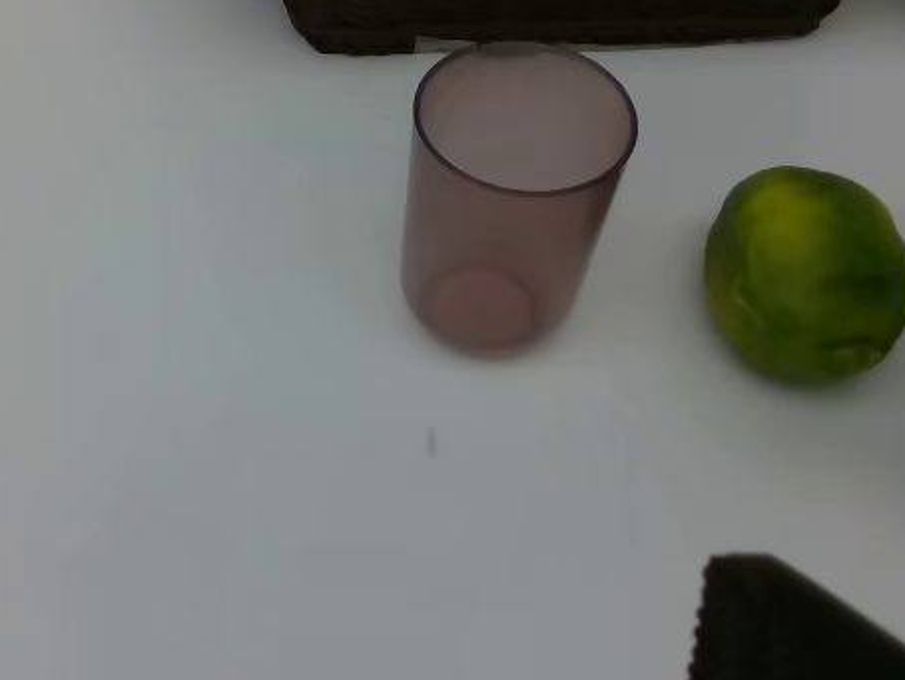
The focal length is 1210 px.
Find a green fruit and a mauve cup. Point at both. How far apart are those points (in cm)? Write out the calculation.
Green fruit: pixel (808, 268), depth ≈ 39.9 cm
Mauve cup: pixel (525, 134), depth ≈ 39.4 cm
Difference across the image ≈ 10.3 cm
Depth difference = 39.9 - 39.4 = 0.5 cm
Distance = √(difference across the image² + depth difference²) = √(10.3² + 0.5²) = 10.3 cm
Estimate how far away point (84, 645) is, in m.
0.372
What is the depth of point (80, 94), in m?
0.518
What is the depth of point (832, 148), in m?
0.505
